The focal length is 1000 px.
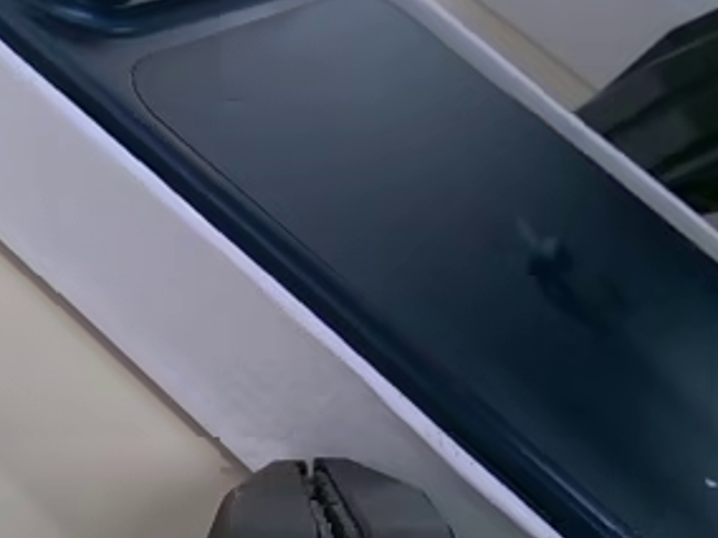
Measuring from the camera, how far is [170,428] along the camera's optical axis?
4.34 inches

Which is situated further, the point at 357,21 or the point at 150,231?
the point at 357,21

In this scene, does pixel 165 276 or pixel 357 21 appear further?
pixel 357 21

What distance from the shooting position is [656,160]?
188 millimetres

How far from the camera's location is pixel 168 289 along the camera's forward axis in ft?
0.34

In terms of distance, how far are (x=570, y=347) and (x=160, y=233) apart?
0.05m

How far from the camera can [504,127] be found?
0.17 metres

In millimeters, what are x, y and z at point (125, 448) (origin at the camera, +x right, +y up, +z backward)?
(-27, -21, -112)

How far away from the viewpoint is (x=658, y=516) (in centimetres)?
10.4

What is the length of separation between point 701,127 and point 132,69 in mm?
114

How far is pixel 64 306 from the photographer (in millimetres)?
115

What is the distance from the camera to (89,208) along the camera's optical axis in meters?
0.11

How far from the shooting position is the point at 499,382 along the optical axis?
0.11 meters

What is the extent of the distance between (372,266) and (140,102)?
31 mm

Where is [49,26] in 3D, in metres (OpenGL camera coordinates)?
(-0.035, 0.027, -0.112)

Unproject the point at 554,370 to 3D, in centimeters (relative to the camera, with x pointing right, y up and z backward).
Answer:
(2.2, -1.2, -11.5)

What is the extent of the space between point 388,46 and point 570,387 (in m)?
0.07

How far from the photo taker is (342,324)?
10.5 cm

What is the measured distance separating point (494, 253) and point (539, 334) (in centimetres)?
1.3

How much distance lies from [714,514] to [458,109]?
75 millimetres
